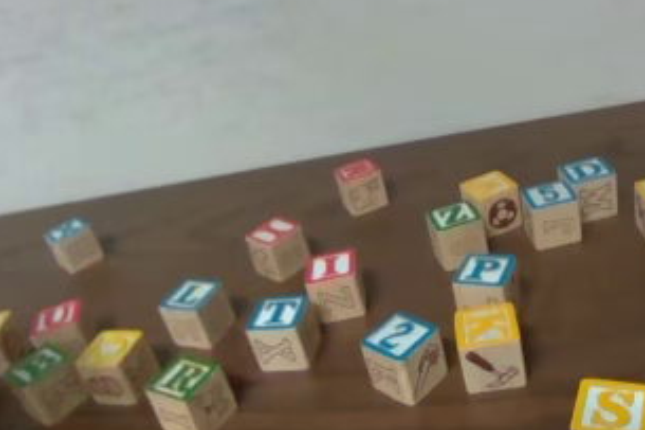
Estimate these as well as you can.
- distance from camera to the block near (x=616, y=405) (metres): 0.277
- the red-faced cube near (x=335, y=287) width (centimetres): 3.2
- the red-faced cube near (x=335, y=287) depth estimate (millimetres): 403
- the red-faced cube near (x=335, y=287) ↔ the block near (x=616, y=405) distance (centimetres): 18.1
